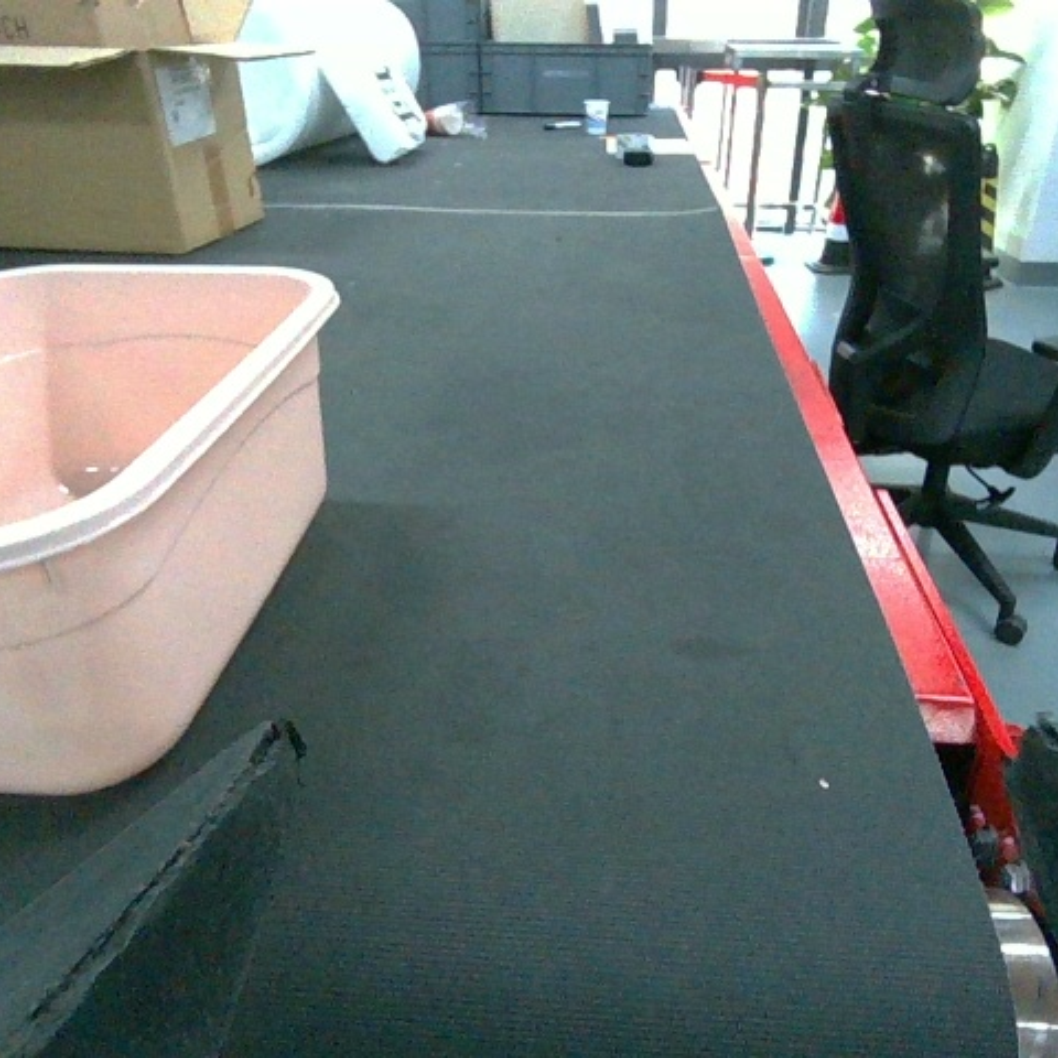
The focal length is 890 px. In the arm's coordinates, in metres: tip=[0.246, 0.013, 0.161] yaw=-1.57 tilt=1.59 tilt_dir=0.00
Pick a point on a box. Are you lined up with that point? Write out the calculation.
Box: at (69, 532)
Going straight down, the gripper lands: below the image
Gap right in the image: about -0.169 m
Gap up in the image: about 0.165 m
Image right, in the arm's axes = (cos(yaw), sin(yaw)) = (cos(-1.57), sin(-1.57)) = (0.001, -1.000)
Image up, in the arm's axes = (-sin(yaw), cos(yaw)) = (1.000, 0.001)
Move = gap right * image right + gap up * image up = -0.169 * (0.001, -1.000) + 0.165 * (1.000, 0.001) = (0.165, 0.169) m
Goal = tip + move = (0.246, 0.013) + (0.165, 0.169) = (0.411, 0.182) m
Distance to move = sqrt(0.165^2 + 0.169^2) = 0.236 m
Lined up (within 0.02 m)? 0.236 >= 0.02, so no
